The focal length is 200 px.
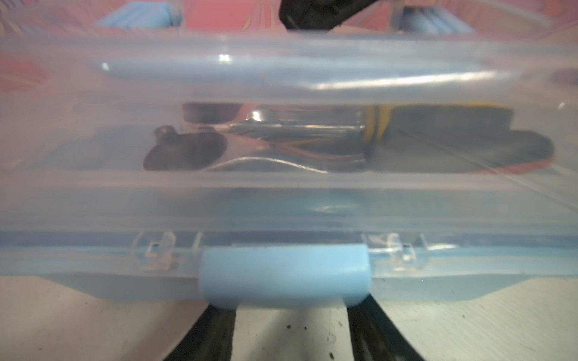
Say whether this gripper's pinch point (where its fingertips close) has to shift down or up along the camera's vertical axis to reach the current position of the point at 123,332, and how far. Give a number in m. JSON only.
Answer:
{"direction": "down", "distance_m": 0.032}

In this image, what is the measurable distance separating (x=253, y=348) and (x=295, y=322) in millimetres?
26

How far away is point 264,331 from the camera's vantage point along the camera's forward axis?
0.380ft

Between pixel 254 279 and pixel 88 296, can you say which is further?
pixel 88 296

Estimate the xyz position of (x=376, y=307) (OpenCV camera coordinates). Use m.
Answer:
(0.032, 0.045, 0.075)

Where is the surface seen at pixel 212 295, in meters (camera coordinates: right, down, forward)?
(-0.023, 0.032, 0.059)

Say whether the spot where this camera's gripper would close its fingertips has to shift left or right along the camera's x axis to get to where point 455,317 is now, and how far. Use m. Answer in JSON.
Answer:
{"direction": "right", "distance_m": 0.099}

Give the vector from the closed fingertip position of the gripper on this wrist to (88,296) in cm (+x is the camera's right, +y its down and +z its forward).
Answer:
(-12.6, 1.9, 3.2)

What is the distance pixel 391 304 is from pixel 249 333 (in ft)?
0.284

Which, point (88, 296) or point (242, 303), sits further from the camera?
point (88, 296)

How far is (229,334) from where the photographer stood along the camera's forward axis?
0.084m

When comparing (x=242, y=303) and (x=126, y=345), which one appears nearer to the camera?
(x=242, y=303)

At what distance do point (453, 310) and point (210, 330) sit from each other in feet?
0.460

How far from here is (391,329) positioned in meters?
0.065

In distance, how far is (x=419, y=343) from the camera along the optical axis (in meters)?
0.112

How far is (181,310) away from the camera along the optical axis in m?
0.122

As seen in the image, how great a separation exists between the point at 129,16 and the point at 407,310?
7.10 inches

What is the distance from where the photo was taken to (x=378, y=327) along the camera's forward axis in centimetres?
6.6

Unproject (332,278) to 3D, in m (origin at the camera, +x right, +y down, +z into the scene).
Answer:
(0.012, 0.027, 0.059)

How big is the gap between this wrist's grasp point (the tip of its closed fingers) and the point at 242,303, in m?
0.039

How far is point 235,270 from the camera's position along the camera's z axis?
0.059 m

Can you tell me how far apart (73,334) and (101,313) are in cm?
1.4

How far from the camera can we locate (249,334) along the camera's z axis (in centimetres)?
11.5

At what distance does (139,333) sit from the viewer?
0.115 meters
